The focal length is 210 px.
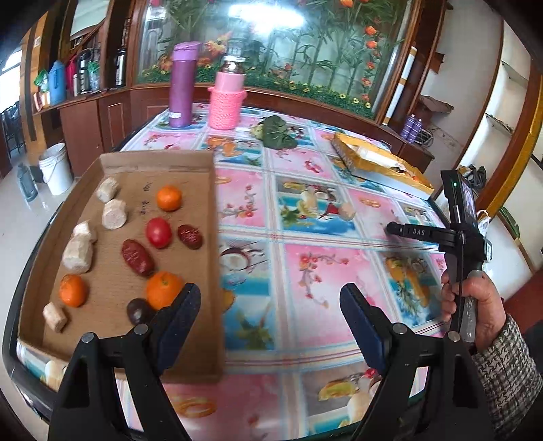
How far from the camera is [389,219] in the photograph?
1.154ft

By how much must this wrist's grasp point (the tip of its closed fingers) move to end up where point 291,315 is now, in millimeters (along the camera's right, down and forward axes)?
(21, 50, 60)

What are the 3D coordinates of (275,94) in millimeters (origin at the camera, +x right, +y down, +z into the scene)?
(33, -842, 1113)

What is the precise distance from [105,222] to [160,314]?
185 millimetres

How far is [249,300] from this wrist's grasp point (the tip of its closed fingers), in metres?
0.074

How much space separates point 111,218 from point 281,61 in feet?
4.546

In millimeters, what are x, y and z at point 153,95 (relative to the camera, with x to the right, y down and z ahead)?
(-754, -863, 989)

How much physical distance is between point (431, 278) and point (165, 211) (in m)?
0.421

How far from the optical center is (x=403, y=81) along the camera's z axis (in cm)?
111.1

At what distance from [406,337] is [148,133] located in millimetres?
537

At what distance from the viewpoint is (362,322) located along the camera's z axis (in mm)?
81

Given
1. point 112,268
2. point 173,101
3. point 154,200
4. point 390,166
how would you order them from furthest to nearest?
point 390,166 → point 173,101 → point 154,200 → point 112,268

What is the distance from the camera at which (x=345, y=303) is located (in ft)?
0.343

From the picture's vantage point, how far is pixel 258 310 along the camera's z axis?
18.8 cm

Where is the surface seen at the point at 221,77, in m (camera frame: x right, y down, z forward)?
(-0.111, -0.339, 0.368)

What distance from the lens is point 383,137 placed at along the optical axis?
1311mm

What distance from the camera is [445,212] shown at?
1.175 meters

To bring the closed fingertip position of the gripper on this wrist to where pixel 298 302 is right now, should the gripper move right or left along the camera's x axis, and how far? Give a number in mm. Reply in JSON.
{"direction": "right", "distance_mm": 28}

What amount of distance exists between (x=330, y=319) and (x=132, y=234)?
0.781 ft

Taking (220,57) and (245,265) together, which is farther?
(220,57)

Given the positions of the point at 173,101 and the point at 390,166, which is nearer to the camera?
the point at 173,101

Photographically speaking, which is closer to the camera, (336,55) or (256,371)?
(256,371)

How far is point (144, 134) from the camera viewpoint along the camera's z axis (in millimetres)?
375

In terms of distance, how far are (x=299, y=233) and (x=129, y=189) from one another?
0.254 m

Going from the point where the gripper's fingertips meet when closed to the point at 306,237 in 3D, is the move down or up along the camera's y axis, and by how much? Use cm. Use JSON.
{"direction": "up", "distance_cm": 2.2}

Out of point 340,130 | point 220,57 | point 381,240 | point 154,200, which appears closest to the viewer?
point 154,200

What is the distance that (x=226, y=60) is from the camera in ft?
1.126
